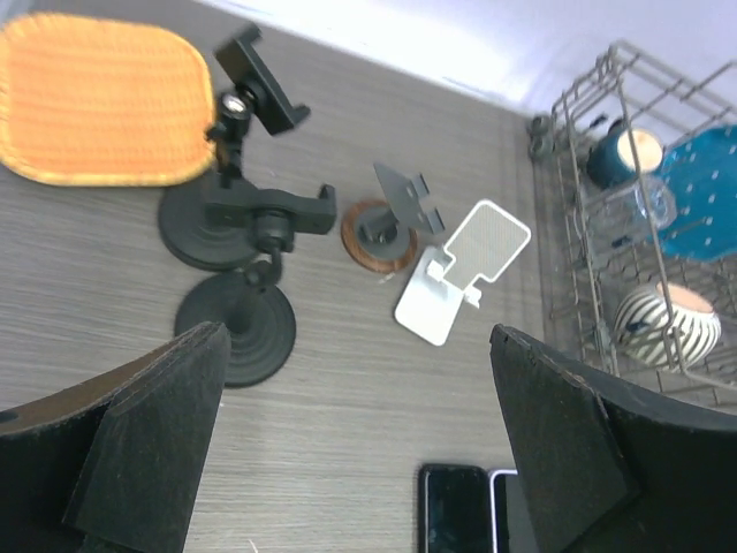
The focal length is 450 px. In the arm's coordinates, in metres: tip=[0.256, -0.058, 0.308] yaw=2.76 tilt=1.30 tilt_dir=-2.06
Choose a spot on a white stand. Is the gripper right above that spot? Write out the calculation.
White stand: pixel (461, 273)
Where the gripper would land: (249, 422)
Gap right in the picture ≈ 0.194 m
Gap up in the picture ≈ 0.148 m
Picture right, in the arm's axes = (cos(yaw), sin(yaw)) = (cos(2.76), sin(2.76)) = (-0.928, 0.372)
Picture up, in the arm's axes = (-sin(yaw), cos(yaw)) = (-0.372, -0.928)
Move = gap right × picture right + gap up × picture up = 0.194 × (-0.928, 0.372) + 0.148 × (-0.372, -0.928) = (-0.235, -0.065) m
New position = tip + move = (0.256, -0.058) + (-0.235, -0.065) = (0.021, -0.123) m
Distance to move = √((-0.235)² + (-0.065)²) = 0.244 m
Lined up (within 0.02 m)? 0.244 ≥ 0.02, so no
